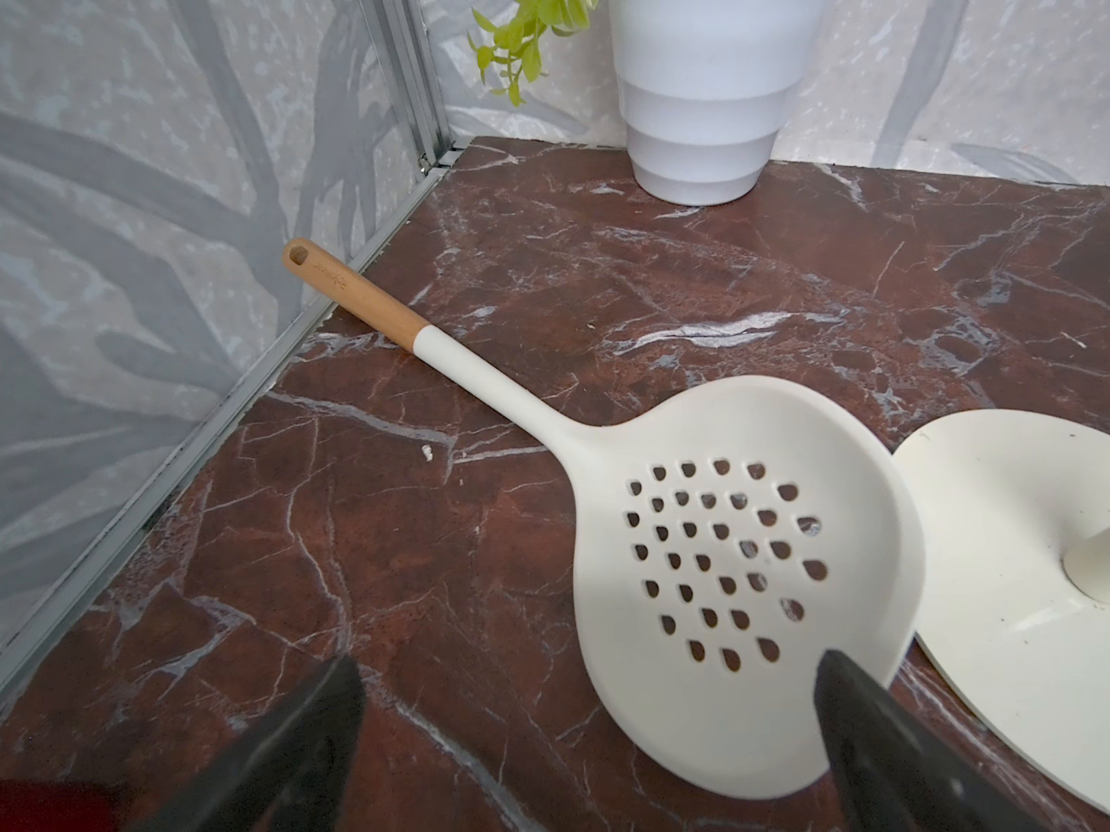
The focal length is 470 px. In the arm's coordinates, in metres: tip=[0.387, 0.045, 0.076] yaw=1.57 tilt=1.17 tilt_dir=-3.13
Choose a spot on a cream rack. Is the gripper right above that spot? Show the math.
Cream rack: at (1052, 649)
Spot straight below the gripper: (600, 734)
Offset right in the picture ~ 0.147 m
Offset up in the picture ~ 0.020 m
Picture right, in the arm's axes = (cos(yaw), sin(yaw)) = (cos(1.57), sin(1.57)) = (0.001, 1.000)
Picture up, in the arm's axes = (-sin(yaw), cos(yaw)) = (-1.000, 0.001)
Move = offset right * picture right + offset up * picture up = 0.147 * (0.001, 1.000) + 0.020 * (-1.000, 0.001) = (-0.020, 0.147) m
Goal = tip + move = (0.387, 0.045) + (-0.020, 0.147) = (0.367, 0.192) m
Distance to move = sqrt((-0.020)**2 + 0.147**2) = 0.148 m
Lined up (within 0.02 m)? 0.148 >= 0.02, so no
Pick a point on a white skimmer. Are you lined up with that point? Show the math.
White skimmer: at (656, 446)
Spot straight below the gripper: (600, 734)
Offset right in the picture ~ 0.024 m
Offset up in the picture ~ 0.086 m
Picture right, in the arm's axes = (cos(yaw), sin(yaw)) = (cos(1.57), sin(1.57)) = (0.001, 1.000)
Picture up, in the arm's axes = (-sin(yaw), cos(yaw)) = (-1.000, 0.001)
Move = offset right * picture right + offset up * picture up = 0.024 * (0.001, 1.000) + 0.086 * (-1.000, 0.001) = (-0.086, 0.024) m
Goal = tip + move = (0.387, 0.045) + (-0.086, 0.024) = (0.301, 0.069) m
Distance to move = sqrt((-0.086)**2 + 0.024**2) = 0.089 m
Lined up (within 0.02 m)? 0.089 >= 0.02, so no
